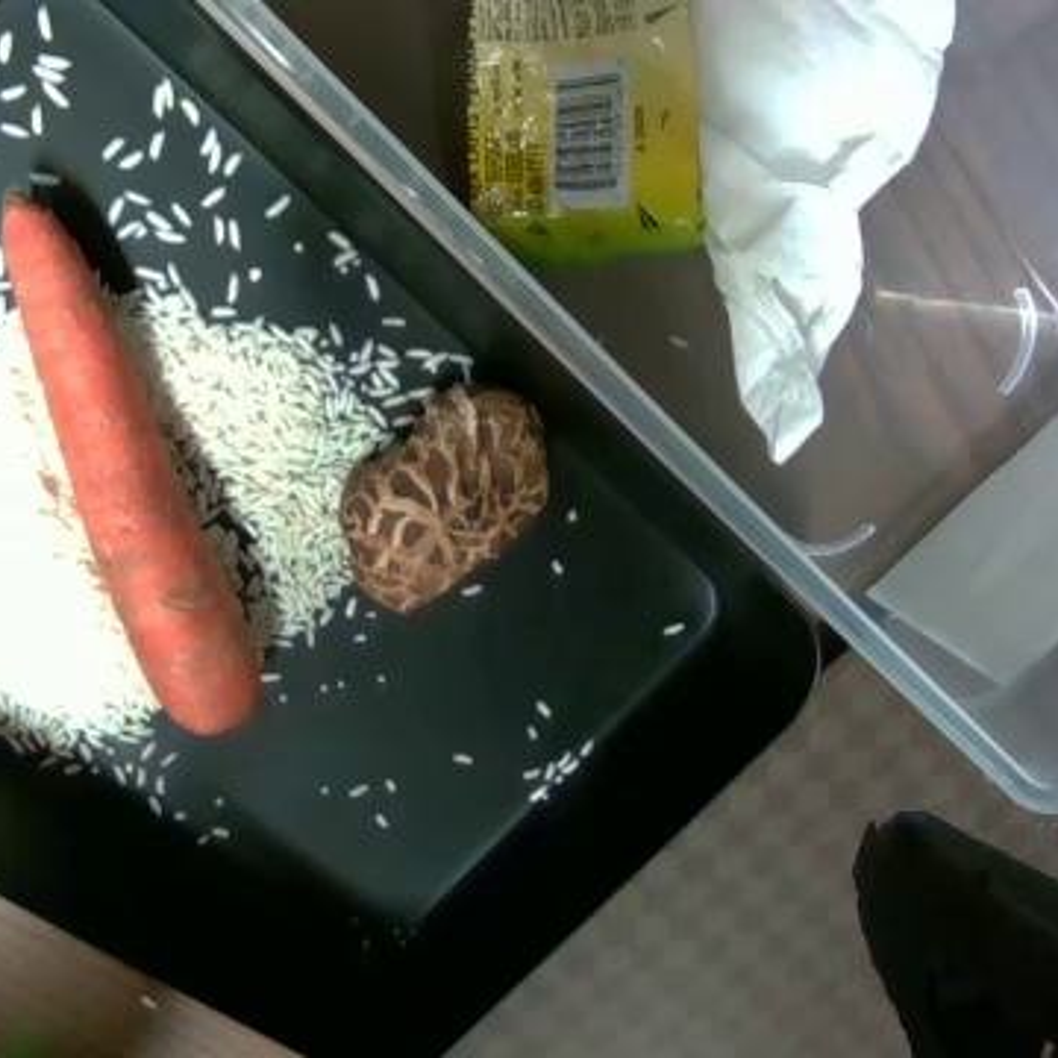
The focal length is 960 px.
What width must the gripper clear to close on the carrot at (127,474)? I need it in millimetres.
23 mm
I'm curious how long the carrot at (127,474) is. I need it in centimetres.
13.2 cm
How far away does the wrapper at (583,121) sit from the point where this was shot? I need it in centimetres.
20.9 cm
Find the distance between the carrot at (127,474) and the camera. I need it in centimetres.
22.1 cm
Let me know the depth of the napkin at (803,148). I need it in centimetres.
22.6 cm
